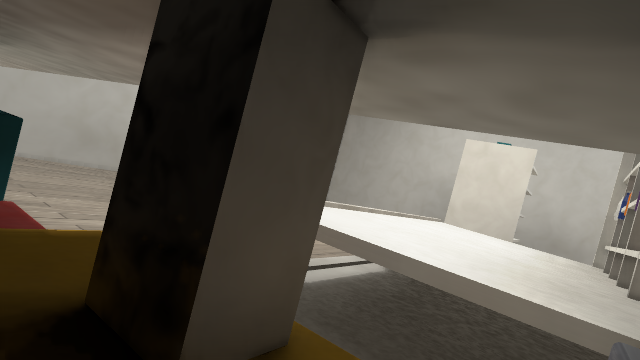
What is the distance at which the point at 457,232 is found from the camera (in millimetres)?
3069

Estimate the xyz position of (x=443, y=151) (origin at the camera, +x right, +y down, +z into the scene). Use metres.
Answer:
(2.647, -0.611, 7.876)

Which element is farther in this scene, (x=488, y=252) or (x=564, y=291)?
(x=488, y=252)

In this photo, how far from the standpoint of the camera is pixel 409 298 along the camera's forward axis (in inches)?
89.08

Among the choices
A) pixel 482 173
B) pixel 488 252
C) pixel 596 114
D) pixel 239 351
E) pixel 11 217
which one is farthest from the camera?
pixel 482 173

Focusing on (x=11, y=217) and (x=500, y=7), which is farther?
(x=11, y=217)

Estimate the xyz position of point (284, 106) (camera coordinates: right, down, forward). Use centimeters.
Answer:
(-1.5, -3.1, 15.6)

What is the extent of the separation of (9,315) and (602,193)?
7.856 meters

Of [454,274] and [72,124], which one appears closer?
[454,274]

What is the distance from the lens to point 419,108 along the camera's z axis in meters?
0.318

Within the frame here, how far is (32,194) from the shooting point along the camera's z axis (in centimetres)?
269.0

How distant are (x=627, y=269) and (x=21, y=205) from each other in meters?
3.621

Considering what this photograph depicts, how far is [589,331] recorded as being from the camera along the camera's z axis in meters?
0.891

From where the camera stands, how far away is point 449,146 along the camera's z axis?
7.818 meters

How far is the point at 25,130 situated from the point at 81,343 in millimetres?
5194

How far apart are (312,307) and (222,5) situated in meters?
1.669

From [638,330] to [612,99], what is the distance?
1.106 metres

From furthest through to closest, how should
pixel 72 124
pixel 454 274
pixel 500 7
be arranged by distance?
1. pixel 72 124
2. pixel 454 274
3. pixel 500 7

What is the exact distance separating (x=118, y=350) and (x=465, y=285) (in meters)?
1.064

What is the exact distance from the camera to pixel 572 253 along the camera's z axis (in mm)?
6381

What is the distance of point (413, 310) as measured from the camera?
6.699ft

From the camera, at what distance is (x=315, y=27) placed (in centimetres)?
16.0

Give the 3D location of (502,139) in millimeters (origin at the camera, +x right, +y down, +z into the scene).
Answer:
(3603, -800, 7253)
